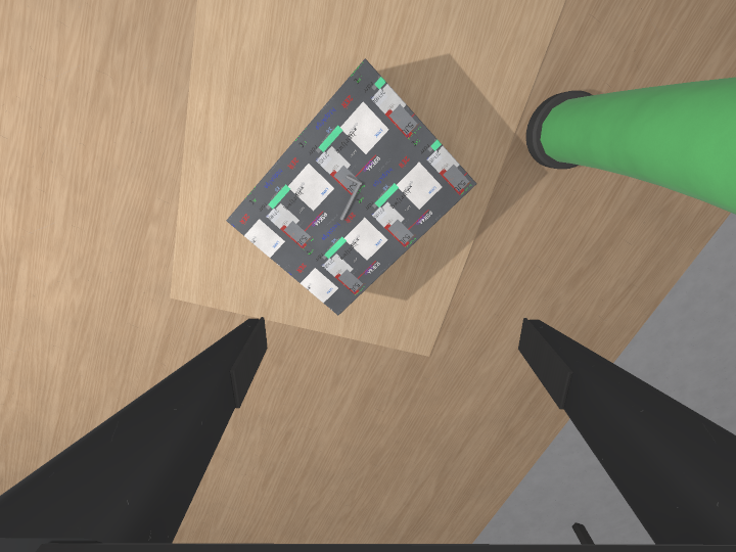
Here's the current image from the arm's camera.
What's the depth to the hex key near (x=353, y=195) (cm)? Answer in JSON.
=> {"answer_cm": 39.3}
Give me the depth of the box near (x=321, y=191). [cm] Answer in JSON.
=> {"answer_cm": 39.4}
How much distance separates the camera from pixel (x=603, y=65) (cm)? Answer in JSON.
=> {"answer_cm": 44.3}
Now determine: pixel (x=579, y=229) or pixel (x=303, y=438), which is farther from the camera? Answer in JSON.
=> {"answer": "pixel (x=303, y=438)"}
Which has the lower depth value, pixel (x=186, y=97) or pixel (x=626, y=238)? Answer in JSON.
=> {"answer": "pixel (x=186, y=97)"}
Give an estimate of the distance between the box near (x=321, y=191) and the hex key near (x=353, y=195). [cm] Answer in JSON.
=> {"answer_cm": 3.4}
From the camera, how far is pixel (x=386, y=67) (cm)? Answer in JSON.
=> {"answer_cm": 43.7}
